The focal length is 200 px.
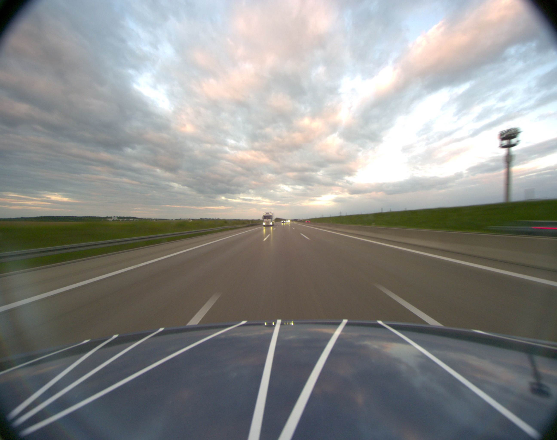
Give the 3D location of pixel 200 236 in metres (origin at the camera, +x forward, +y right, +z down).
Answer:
(21.22, -8.54, 1.49)

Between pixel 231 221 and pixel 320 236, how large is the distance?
3123 cm

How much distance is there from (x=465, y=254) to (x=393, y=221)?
5033 centimetres

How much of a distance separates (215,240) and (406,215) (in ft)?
167

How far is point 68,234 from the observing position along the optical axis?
11.3 metres

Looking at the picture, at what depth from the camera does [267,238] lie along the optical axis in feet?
59.0

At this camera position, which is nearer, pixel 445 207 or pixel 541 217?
pixel 541 217

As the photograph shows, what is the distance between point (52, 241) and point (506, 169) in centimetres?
11577

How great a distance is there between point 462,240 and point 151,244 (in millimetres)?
17260

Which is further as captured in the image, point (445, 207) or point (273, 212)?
point (273, 212)

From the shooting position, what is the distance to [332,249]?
10.7 m

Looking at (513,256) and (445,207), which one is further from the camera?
(445,207)

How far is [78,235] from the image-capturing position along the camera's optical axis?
11577 millimetres

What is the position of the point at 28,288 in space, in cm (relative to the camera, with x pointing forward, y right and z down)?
(532, -684, 181)

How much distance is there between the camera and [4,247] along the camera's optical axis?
27.0 feet

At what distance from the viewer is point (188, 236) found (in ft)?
62.7

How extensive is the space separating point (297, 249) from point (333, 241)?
4539mm

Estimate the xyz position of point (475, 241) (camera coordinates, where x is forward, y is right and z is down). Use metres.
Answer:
(7.11, 7.13, 0.71)

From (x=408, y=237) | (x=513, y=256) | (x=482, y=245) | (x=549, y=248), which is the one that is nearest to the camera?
(x=549, y=248)

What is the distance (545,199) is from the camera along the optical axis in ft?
87.1

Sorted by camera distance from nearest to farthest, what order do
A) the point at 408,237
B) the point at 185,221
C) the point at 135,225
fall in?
1. the point at 408,237
2. the point at 135,225
3. the point at 185,221

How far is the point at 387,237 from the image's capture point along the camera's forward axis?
13.0m

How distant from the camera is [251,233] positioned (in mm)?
24555
